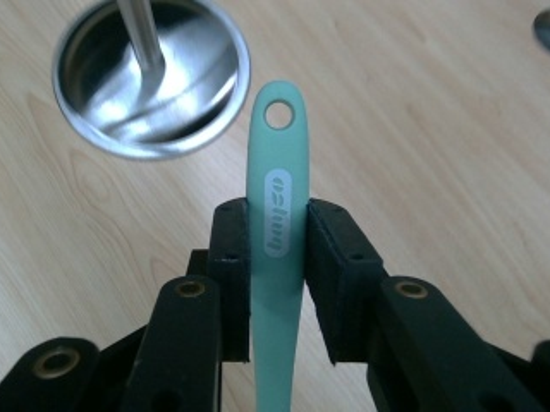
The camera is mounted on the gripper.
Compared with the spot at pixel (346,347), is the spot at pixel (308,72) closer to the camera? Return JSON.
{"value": false}
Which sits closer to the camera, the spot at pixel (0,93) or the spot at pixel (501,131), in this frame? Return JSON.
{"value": "spot at pixel (0,93)"}
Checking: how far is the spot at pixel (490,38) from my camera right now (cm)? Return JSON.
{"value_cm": 32.4}
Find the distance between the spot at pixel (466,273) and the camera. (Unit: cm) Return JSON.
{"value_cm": 27.4}
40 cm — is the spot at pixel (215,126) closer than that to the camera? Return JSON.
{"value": true}
